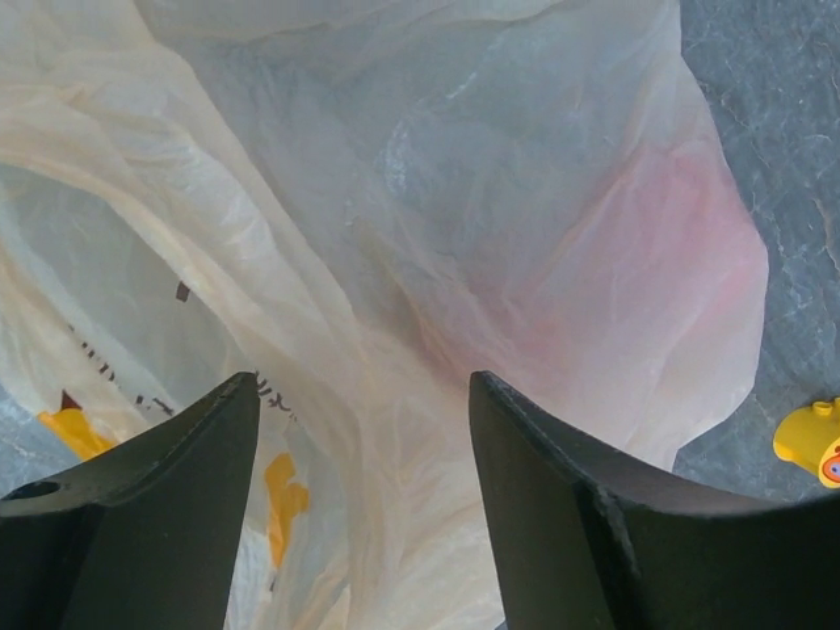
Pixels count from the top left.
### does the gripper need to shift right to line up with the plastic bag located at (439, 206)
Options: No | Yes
Yes

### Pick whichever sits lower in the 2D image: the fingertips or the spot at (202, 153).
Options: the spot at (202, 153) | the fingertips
the fingertips

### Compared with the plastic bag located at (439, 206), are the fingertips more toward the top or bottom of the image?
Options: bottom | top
bottom

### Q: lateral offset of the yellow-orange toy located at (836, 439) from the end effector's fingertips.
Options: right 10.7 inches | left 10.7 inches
right 10.7 inches

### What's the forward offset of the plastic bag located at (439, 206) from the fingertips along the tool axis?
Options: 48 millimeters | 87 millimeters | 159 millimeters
87 millimeters

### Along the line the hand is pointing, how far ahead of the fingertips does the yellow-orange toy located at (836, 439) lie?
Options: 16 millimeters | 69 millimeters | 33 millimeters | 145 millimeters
69 millimeters

